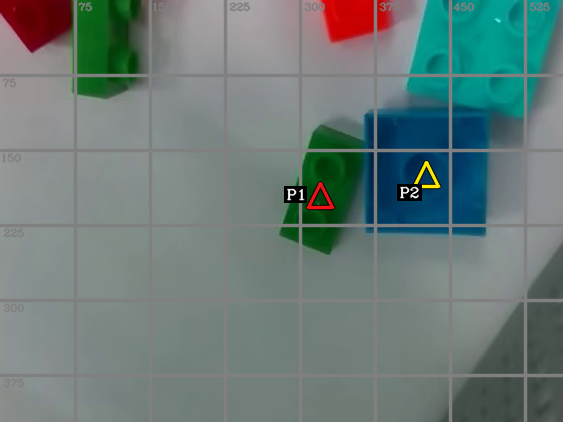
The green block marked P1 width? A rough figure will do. about 16 mm
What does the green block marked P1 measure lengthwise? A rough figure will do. about 33 mm
